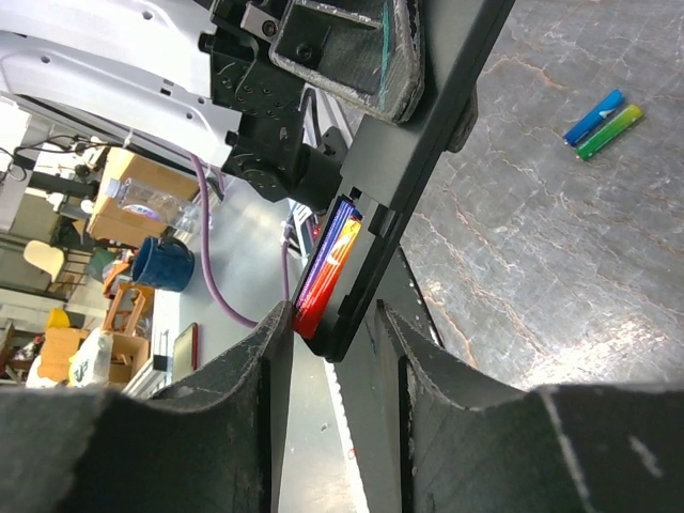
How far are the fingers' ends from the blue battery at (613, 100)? Roughly 0.256 m.
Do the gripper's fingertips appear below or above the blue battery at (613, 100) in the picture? Below.
